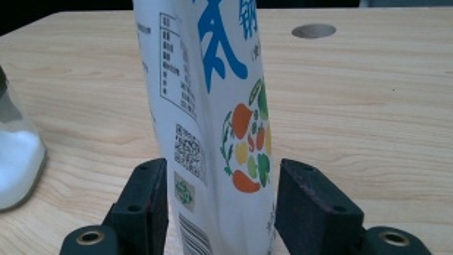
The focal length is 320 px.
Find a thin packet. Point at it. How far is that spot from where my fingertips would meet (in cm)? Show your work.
Where the fingertips would meet: pixel (222, 192), depth ≈ 11.2 cm
Thin packet: pixel (197, 31), depth ≈ 7.5 cm
Ahead = object depth − fingertip depth = 7.5 − 11.2 = -3.7 cm
Right of the fingertips ≈ -0.9 cm
Down from the fingertips ≈ -4.0 cm
Distance = √(ahead² + right² + down²) = √((-3.7)² + (-0.9)² + (-4.0)²) = 5.5 cm
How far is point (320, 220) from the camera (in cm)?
7.5
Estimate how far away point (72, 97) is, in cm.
33.6
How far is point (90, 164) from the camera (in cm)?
24.0
